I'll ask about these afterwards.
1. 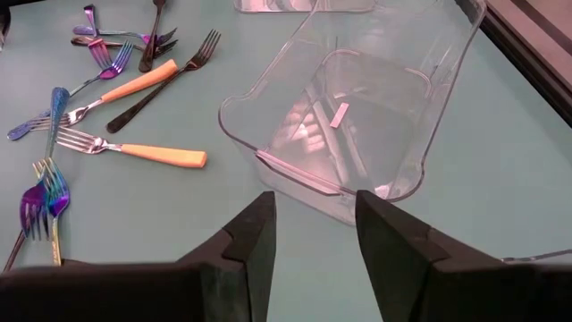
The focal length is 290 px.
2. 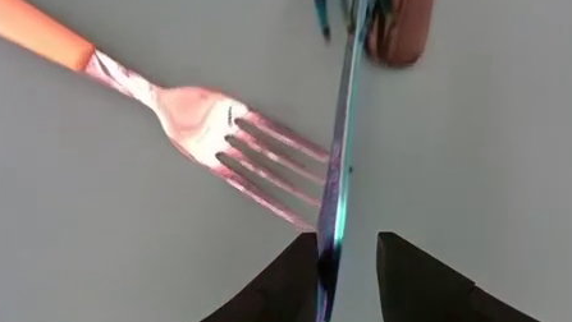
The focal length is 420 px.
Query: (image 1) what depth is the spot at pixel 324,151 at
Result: around 33.9 centimeters
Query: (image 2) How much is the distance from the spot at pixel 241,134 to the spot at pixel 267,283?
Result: around 7.0 centimeters
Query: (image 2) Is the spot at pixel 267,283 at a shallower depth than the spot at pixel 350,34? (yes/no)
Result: yes
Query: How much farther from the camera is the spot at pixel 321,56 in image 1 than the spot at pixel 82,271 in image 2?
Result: 27.3 centimeters
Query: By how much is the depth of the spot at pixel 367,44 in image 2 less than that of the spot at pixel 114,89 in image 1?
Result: 28.5 centimeters
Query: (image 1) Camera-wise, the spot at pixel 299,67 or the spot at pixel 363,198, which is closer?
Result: the spot at pixel 363,198
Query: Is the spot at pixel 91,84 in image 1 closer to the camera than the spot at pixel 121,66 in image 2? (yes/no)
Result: no
